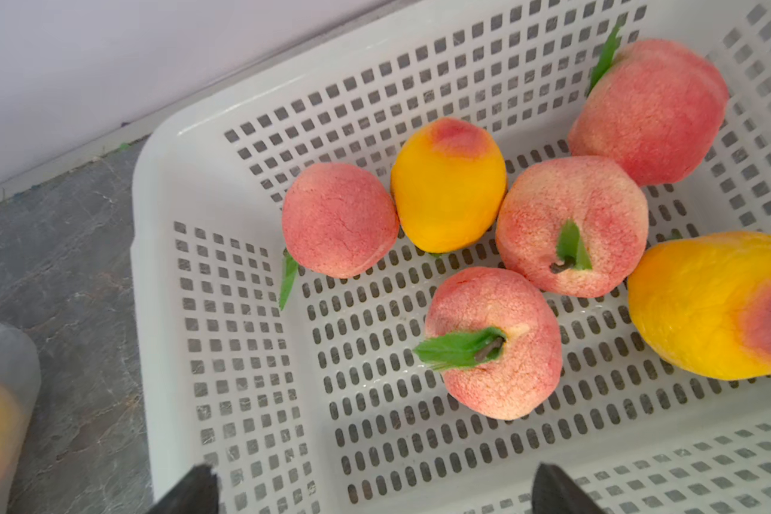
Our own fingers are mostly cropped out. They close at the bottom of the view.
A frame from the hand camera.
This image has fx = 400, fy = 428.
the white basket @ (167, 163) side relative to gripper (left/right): left
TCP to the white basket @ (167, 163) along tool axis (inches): 6.2
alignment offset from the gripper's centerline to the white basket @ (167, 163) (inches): 4.5 left / 1.4 up
